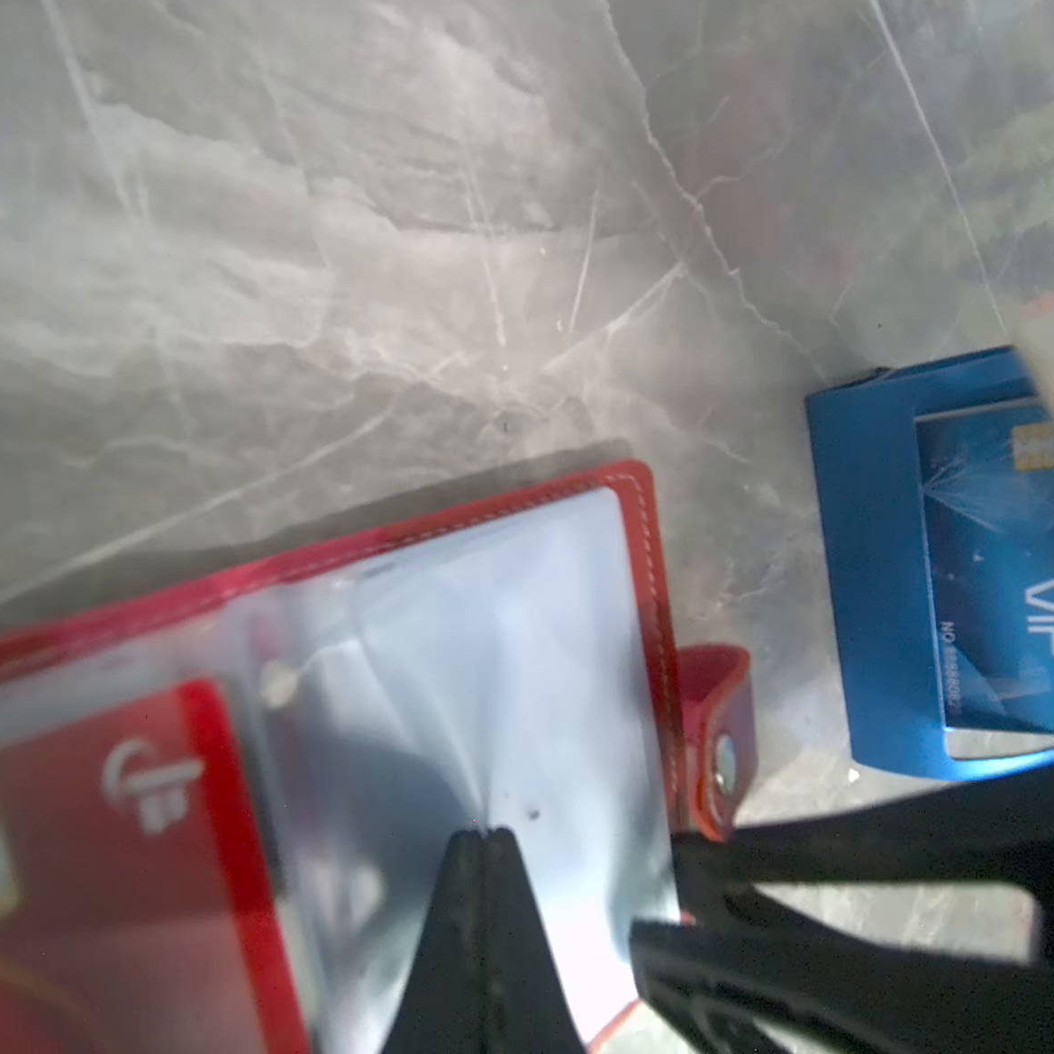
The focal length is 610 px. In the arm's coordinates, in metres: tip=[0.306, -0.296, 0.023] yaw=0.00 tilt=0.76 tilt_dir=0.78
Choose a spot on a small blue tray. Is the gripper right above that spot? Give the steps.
Small blue tray: at (867, 551)
Spot straight below the gripper: (460, 846)
Gap right in the picture: about 0.126 m
Gap up in the picture: about 0.045 m
Picture right, in the arm's axes = (cos(yaw), sin(yaw)) = (cos(0.00), sin(0.00)) = (1.000, 0.000)
Picture up, in the arm's axes = (-sin(yaw), cos(yaw)) = (0.000, 1.000)
Move = gap right * picture right + gap up * picture up = 0.126 * (1.000, 0.000) + 0.045 * (0.000, 1.000) = (0.126, 0.045) m
Goal = tip + move = (0.306, -0.296) + (0.126, 0.045) = (0.432, -0.251) m
Length of the move = sqrt(0.126^2 + 0.045^2) = 0.134 m
Lined up (within 0.02 m)? 0.134 >= 0.02, so no
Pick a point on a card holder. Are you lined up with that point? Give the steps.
Card holder: at (646, 574)
Spot straight below the gripper: (460, 846)
Gap right in the picture: about 0.045 m
Gap up in the picture: about 0.041 m
Picture right, in the arm's axes = (cos(yaw), sin(yaw)) = (cos(0.00), sin(0.00)) = (1.000, 0.000)
Picture up, in the arm's axes = (-sin(yaw), cos(yaw)) = (0.000, 1.000)
Move = gap right * picture right + gap up * picture up = 0.045 * (1.000, 0.000) + 0.041 * (0.000, 1.000) = (0.045, 0.041) m
Goal = tip + move = (0.306, -0.296) + (0.045, 0.041) = (0.351, -0.255) m
Length of the move = sqrt(0.045^2 + 0.041^2) = 0.061 m
Lined up (within 0.02 m)? 0.061 >= 0.02, so no
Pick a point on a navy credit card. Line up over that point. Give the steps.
Navy credit card: at (1015, 574)
Spot straight below the gripper: (460, 846)
Gap right in the picture: about 0.150 m
Gap up in the picture: about 0.039 m
Picture right, in the arm's axes = (cos(yaw), sin(yaw)) = (cos(0.00), sin(0.00)) = (1.000, 0.000)
Picture up, in the arm's axes = (-sin(yaw), cos(yaw)) = (0.000, 1.000)
Move = gap right * picture right + gap up * picture up = 0.150 * (1.000, 0.000) + 0.039 * (0.000, 1.000) = (0.150, 0.039) m
Goal = tip + move = (0.306, -0.296) + (0.150, 0.039) = (0.456, -0.257) m
Length of the move = sqrt(0.150^2 + 0.039^2) = 0.155 m
Lined up before the move (within 0.02 m)? 0.155 >= 0.02, so no
